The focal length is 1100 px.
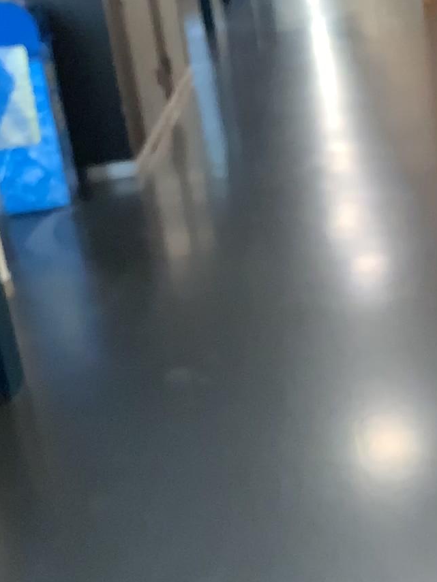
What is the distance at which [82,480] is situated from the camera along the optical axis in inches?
117

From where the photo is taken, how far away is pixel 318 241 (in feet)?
15.0

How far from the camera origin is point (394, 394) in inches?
124

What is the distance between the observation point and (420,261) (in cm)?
417

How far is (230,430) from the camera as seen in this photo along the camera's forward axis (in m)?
3.12

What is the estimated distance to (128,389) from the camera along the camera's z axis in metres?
3.49

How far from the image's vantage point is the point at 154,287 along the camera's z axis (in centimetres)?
434
